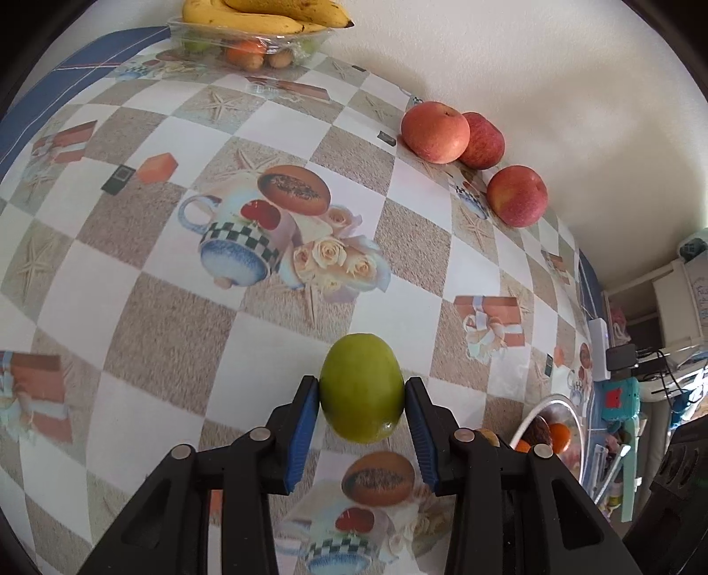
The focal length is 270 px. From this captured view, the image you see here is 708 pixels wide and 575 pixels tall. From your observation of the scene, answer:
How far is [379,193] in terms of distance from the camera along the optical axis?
201 mm

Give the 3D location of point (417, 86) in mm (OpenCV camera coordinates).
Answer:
(85, -327, 287)

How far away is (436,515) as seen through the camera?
0.513 feet

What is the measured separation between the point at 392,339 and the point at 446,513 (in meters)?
0.147

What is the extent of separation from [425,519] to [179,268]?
234 mm

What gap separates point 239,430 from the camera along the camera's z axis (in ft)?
0.406

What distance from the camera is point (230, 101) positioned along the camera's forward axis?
0.166 m

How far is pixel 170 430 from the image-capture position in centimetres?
10.7

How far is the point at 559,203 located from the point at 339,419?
0.549 metres

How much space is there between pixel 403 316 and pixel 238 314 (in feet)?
0.351

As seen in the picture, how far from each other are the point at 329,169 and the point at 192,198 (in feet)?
0.340

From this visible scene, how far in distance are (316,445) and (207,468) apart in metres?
0.085

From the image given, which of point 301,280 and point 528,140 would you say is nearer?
point 301,280

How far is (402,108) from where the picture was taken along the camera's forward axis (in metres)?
0.277

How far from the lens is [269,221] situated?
0.524 feet

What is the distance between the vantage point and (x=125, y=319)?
10.9cm

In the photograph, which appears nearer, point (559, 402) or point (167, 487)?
point (167, 487)

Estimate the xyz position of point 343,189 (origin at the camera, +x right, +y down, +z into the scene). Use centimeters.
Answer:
(-1.1, -9.0, 18.8)

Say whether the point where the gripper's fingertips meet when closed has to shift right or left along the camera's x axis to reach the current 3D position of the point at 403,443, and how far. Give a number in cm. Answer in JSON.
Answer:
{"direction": "right", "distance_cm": 3.0}

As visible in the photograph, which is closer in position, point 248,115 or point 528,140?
point 248,115

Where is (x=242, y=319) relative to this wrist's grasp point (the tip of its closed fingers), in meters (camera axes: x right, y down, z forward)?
(-0.064, -0.030, 0.010)

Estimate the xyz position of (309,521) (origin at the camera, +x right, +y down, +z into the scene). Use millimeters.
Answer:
(-28, 122, 122)

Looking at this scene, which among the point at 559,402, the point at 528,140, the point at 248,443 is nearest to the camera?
the point at 248,443

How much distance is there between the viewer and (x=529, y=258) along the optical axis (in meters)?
0.291

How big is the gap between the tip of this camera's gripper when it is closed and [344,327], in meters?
0.044

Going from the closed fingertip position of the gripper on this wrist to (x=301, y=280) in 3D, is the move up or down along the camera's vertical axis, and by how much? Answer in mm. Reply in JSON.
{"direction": "up", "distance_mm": 53}

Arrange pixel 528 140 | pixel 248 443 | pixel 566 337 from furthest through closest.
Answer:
pixel 528 140 → pixel 566 337 → pixel 248 443
